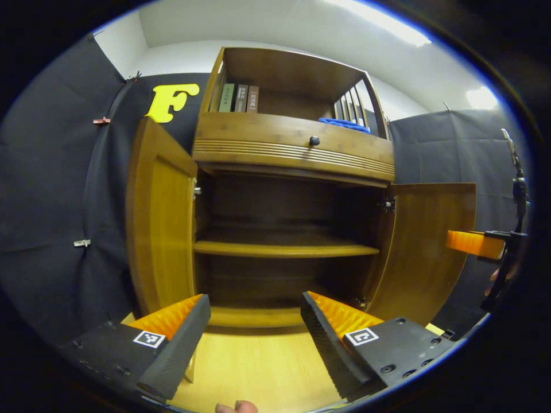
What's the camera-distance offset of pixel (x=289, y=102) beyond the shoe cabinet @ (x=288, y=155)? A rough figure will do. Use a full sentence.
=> The range offset of pixel (x=289, y=102) beyond the shoe cabinet @ (x=288, y=155) is 175 millimetres.
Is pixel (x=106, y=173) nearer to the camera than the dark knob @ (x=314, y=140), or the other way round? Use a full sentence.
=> Comparing the dark knob @ (x=314, y=140) and pixel (x=106, y=173), the smaller distance from the camera belongs to the dark knob @ (x=314, y=140).
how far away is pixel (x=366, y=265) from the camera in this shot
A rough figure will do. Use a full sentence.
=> Pixel (x=366, y=265) has a depth from the camera of 258 millimetres.
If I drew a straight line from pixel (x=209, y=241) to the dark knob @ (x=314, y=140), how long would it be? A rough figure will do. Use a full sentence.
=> Measured point to point, pixel (x=209, y=241) and the dark knob @ (x=314, y=140) are 193 millimetres apart.
